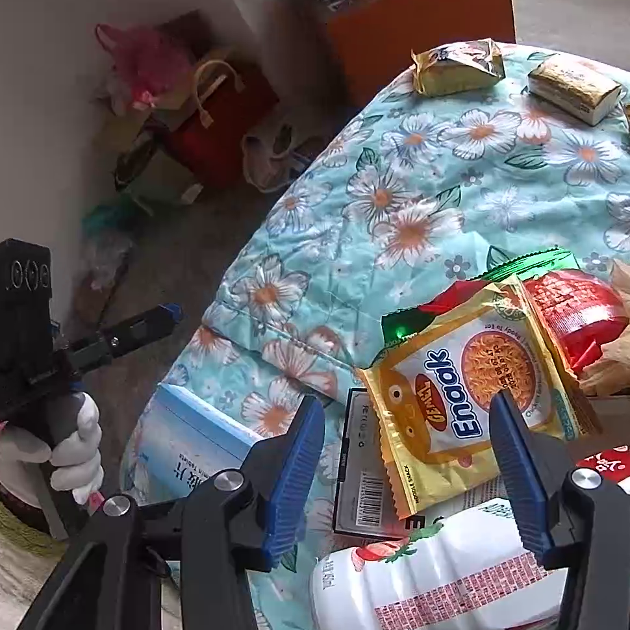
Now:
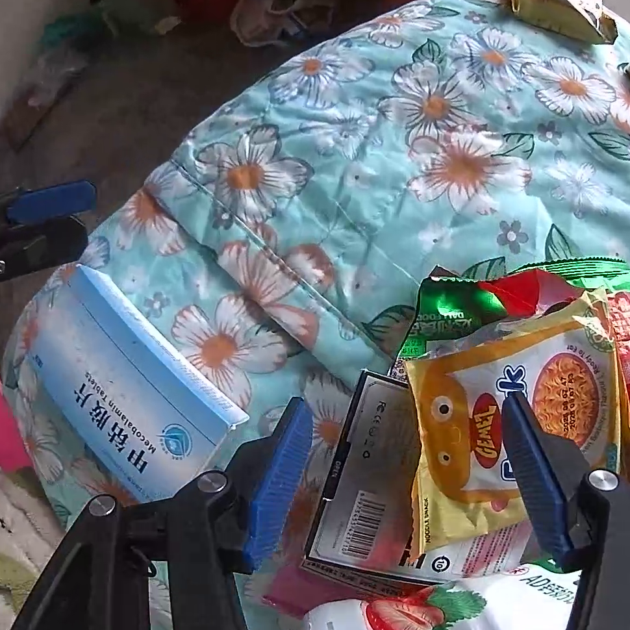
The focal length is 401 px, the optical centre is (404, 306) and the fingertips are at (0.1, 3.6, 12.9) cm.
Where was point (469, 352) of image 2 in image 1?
[399, 350]
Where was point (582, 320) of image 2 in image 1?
[491, 303]
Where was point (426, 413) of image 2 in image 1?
[388, 401]
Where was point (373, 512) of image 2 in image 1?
[374, 487]
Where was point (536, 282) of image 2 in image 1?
[457, 290]
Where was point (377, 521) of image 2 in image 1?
[379, 494]
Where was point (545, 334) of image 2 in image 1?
[459, 322]
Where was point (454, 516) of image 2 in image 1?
[431, 476]
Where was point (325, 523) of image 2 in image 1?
[342, 502]
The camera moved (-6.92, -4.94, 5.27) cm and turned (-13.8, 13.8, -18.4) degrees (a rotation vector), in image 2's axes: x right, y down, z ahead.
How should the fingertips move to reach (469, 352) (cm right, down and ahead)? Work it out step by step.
Match in image 1: (399, 350)
Lens distortion: small
With the camera's turn undone = (399, 350) rotated by (13.8, -13.8, 18.4) degrees = (303, 234)
Disparity in x = 303 - 469 = -166 px
Pixels from centre = 303 - 404 = -101 px
Depth = (focal length * move right - pixels from centre * move ahead) / disparity = (401 * (-6.92) - (-101) * 5.27) / (-166) = (-2774.92 - (-532.27)) / (-166) = -2242.65 / (-166) = 13.5 cm
Right of the camera = (x - centre x) * depth / focal length = (469 - 404) * 13.5 / 401 = 2.2 cm
Down from the camera = (y - centre y) * depth / focal length = (352 - 306) * 13.5 / 401 = 1.5 cm
From the fingertips = (right, down, depth) - fingertips = (2.2, 1.5, 13.5) - (0.1, 3.6, 12.9) = (2.1, -2.1, 0.6) cm
Between the fingers? no
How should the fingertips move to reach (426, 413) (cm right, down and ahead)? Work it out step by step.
Match in image 1: (388, 401)
Lens distortion: small
With the camera's turn undone = (388, 401) rotated by (13.8, -13.8, 18.4) degrees = (277, 280)
Disparity in x = 277 - 426 = -149 px
Pixels from centre = 277 - 404 = -127 px
Depth = (focal length * move right - pixels from centre * move ahead) / disparity = (401 * (-6.92) - (-127) * 5.27) / (-149) = (-2774.92 - (-669.29)) / (-149) = -2105.63 / (-149) = 14.1 cm
Right of the camera = (x - centre x) * depth / focal length = (426 - 404) * 14.1 / 401 = 0.8 cm
Down from the camera = (y - centre y) * depth / focal length = (413 - 306) * 14.1 / 401 = 3.8 cm
From the fingertips = (right, down, depth) - fingertips = (0.8, 3.8, 14.1) - (0.1, 3.6, 12.9) = (0.7, 0.2, 1.2) cm
Between the fingers? maybe
